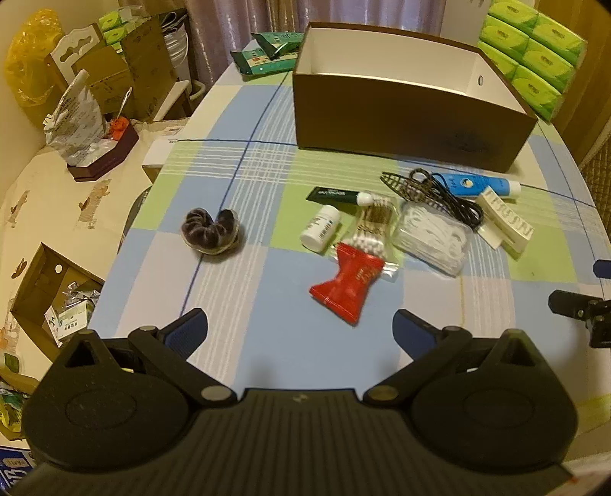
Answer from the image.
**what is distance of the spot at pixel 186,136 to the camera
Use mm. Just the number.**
424

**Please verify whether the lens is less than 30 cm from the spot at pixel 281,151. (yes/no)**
No.

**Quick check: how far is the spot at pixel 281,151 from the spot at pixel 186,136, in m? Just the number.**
0.170

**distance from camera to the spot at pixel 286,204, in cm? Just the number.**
34.5

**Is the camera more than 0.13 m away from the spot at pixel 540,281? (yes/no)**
Yes.

